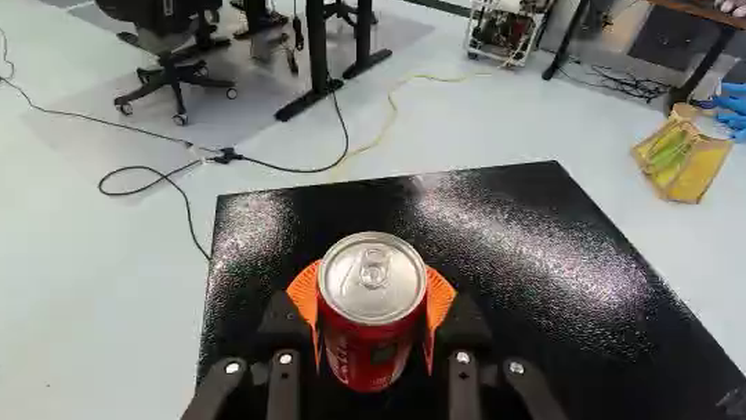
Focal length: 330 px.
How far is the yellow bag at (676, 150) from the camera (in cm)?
172.7
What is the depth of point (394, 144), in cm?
185.6
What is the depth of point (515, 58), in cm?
255.2
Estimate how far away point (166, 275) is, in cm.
119.5
